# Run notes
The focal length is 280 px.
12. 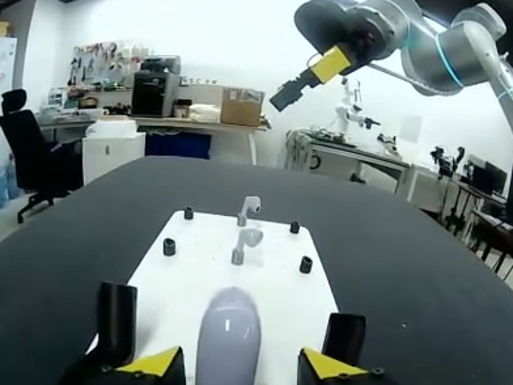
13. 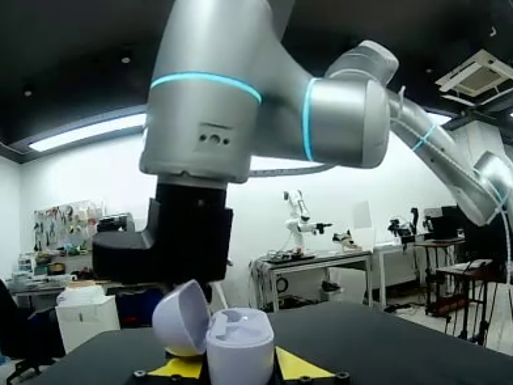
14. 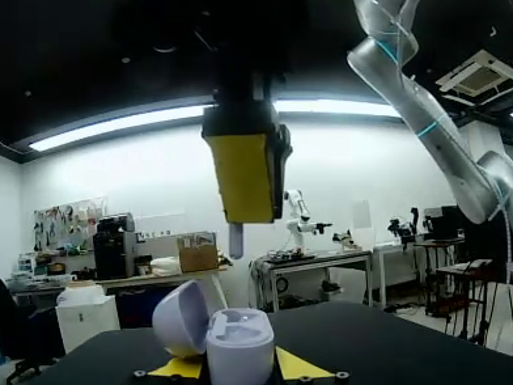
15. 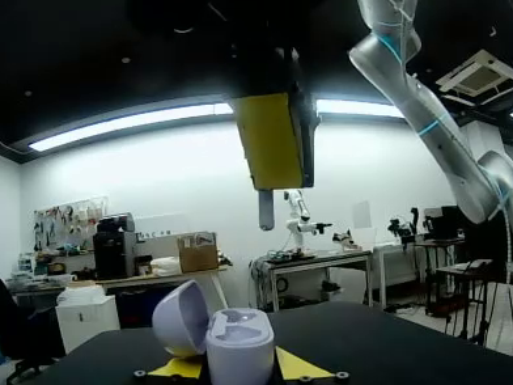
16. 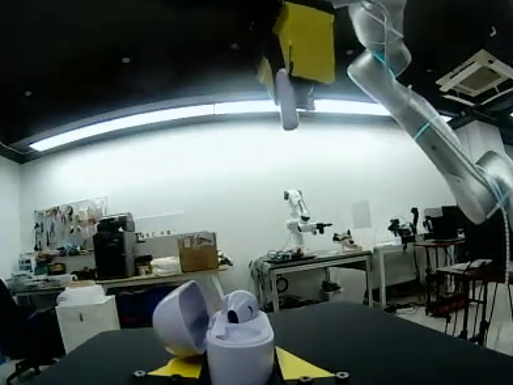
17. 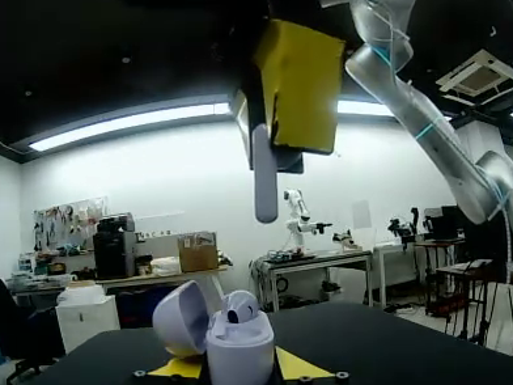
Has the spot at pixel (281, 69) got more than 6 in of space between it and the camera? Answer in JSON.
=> {"result": false}
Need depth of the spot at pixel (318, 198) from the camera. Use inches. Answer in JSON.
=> {"result_in": 126.2}
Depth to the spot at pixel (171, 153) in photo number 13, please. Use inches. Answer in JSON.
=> {"result_in": 7.6}
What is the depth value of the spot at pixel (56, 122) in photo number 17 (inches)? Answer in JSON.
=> {"result_in": 107.9}
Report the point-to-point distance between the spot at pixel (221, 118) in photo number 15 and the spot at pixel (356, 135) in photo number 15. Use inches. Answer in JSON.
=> {"result_in": 69.2}
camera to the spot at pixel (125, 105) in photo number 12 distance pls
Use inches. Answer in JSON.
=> {"result_in": 111.3}
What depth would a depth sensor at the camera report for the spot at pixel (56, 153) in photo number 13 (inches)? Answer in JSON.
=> {"result_in": 121.4}
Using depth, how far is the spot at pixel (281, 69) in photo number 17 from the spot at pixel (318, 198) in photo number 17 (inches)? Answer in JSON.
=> {"result_in": 126.6}
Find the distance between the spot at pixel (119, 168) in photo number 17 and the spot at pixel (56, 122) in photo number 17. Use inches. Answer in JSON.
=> {"result_in": 43.0}
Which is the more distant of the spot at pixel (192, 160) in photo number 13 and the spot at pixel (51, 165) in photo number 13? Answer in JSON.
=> {"result": "spot at pixel (51, 165) in photo number 13"}
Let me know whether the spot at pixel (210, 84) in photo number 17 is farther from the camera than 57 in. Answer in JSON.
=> {"result": true}
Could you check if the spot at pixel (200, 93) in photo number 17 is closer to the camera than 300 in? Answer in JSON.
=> {"result": true}
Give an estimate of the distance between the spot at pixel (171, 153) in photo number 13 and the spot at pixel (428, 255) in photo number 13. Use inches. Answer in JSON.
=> {"result_in": 121.9}
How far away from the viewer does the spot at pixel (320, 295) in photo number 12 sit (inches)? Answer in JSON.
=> {"result_in": 8.0}
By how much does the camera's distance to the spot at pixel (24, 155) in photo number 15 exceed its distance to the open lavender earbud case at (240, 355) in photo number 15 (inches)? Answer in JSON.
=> {"result_in": 111.7}
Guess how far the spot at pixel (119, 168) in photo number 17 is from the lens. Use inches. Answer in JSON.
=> {"result_in": 121.9}
